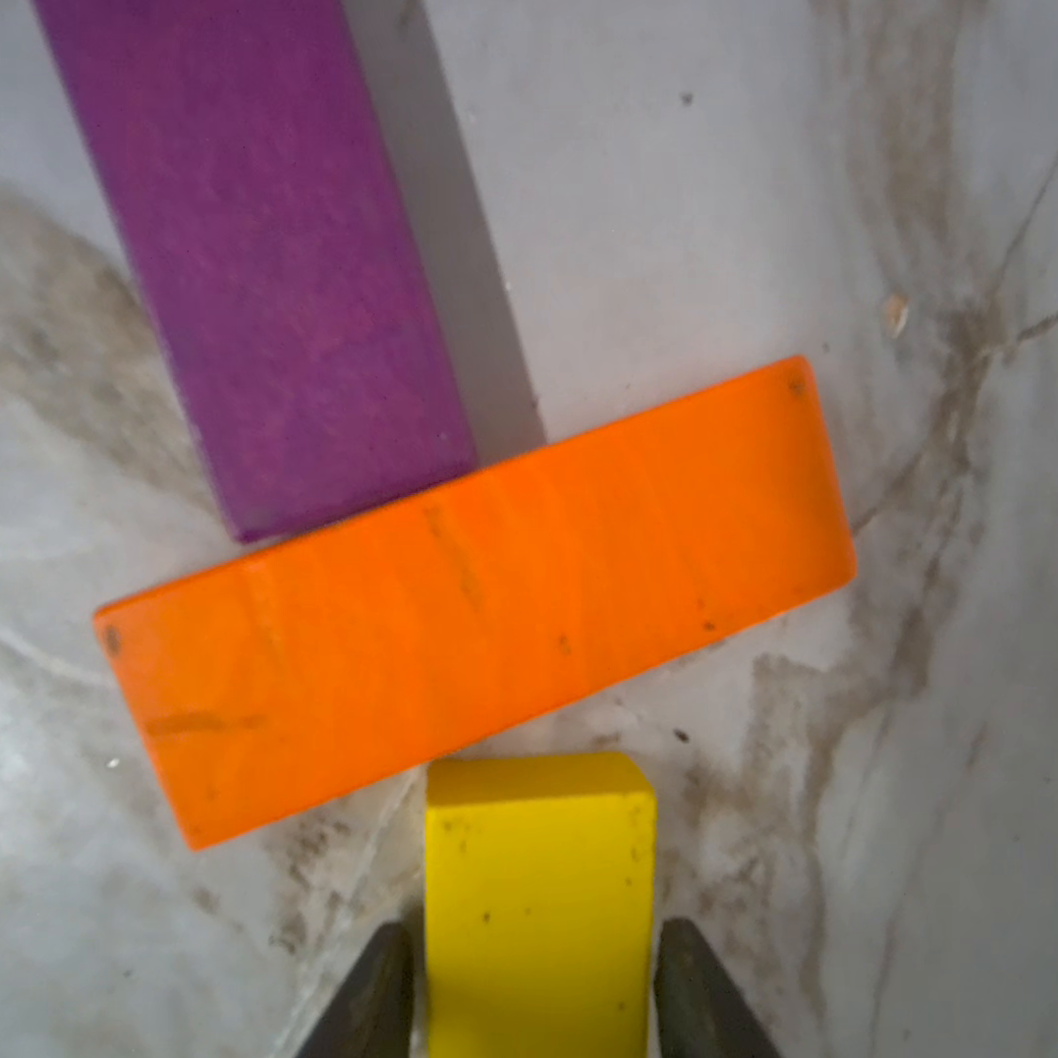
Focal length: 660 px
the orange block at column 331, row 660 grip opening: 2.8 centimeters.
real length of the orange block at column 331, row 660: 8.7 centimeters.
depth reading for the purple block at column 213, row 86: 6.7 centimeters.
